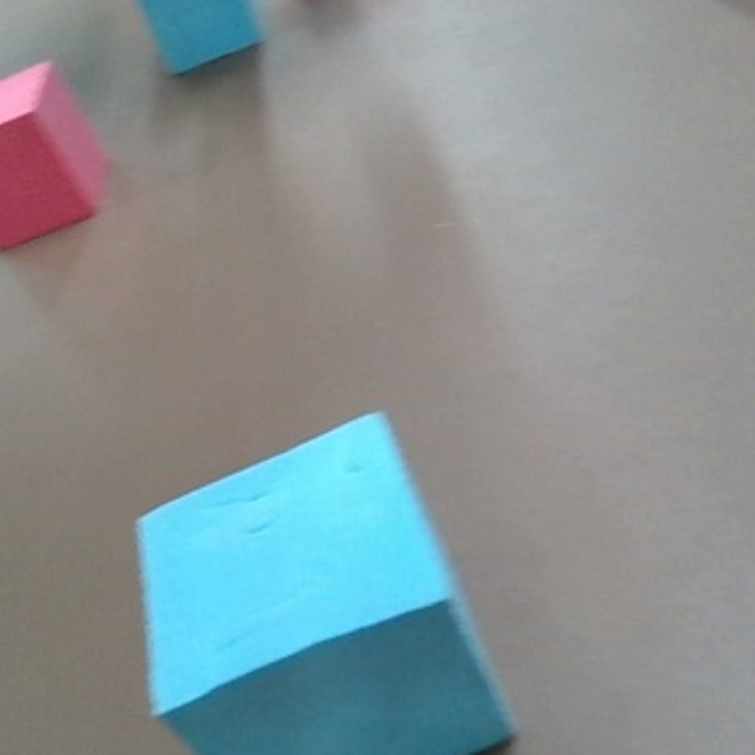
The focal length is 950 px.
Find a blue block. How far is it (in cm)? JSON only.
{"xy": [322, 678], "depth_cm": 18.9}
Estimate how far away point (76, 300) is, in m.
0.426
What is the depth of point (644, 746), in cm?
20.8
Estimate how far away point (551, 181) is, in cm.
36.4
